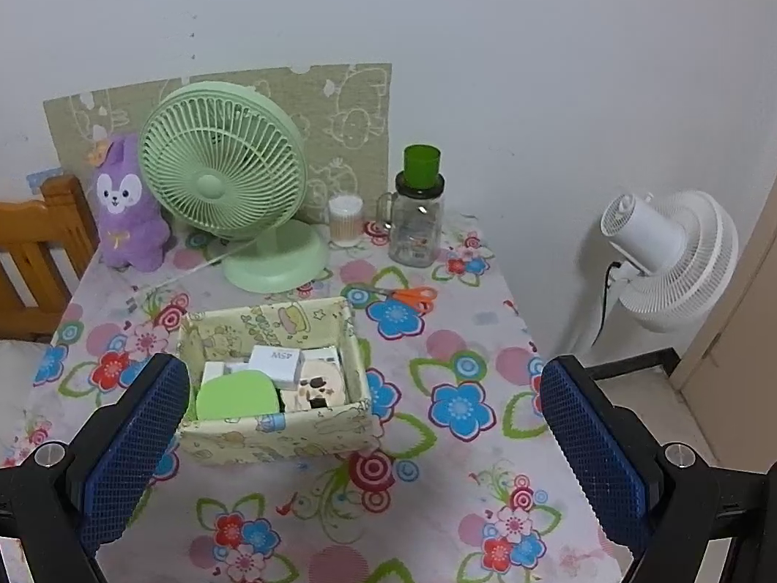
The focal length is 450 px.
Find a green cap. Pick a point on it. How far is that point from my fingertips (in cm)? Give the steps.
Where the fingertips would meet: pixel (367, 358), depth ≈ 12.9 cm
Green cap: pixel (422, 160), depth ≈ 60.6 cm
Forward = object depth - fingertip depth = 60.6 - 12.9 = 47.7 cm
Right of the fingertips ≈ 7.8 cm
Down from the fingertips ≈ -13.7 cm
Straight-line distance = √(forward² + right² + down²) = √(47.7² + 7.8² + (-13.7)²) = 50.2 cm
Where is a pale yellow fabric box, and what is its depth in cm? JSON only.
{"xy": [210, 335], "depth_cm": 50.6}
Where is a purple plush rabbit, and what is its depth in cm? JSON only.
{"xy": [132, 229], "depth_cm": 65.6}
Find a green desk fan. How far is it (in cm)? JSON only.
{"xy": [222, 160], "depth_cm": 47.8}
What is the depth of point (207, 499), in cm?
39.8
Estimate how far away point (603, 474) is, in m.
0.07
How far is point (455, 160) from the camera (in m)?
0.77
